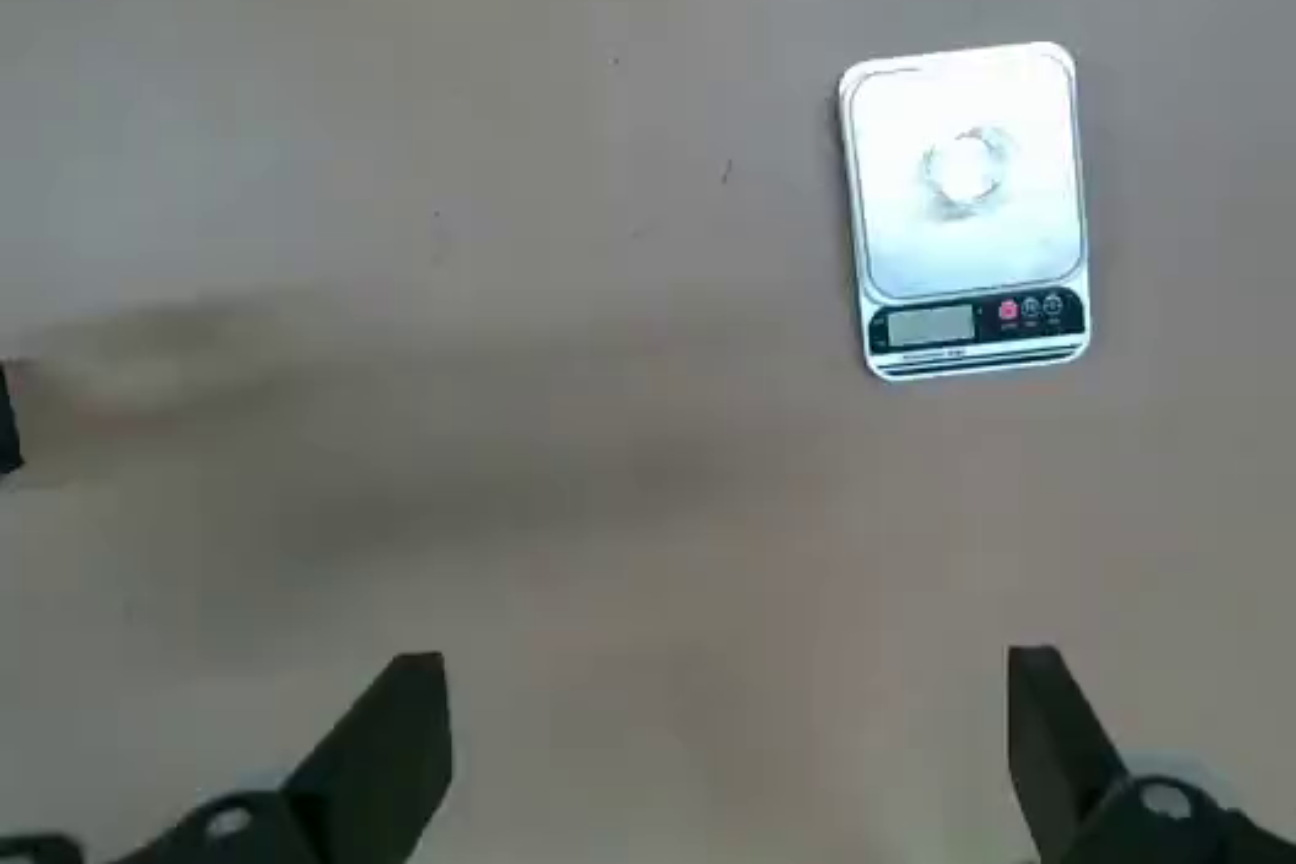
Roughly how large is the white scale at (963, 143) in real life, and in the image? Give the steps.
Real size ≈ 20.0 cm
Edges: (953, 53), (984, 368)
Size in the image = √((984 − 953)² + (368 − 53)²) = 317 px
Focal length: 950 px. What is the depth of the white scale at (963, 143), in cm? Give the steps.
Depth = focal length × real size ÷ size in the image = 950 × 20.0 ÷ 317 = 59.9 cm
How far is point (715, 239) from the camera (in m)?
0.623
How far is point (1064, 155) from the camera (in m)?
0.583
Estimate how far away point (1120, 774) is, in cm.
10.6
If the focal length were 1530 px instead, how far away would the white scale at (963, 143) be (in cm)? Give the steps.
Depth = focal length × real size ÷ size in the image = 1530 × 20.0 ÷ 317 = 96.5 cm
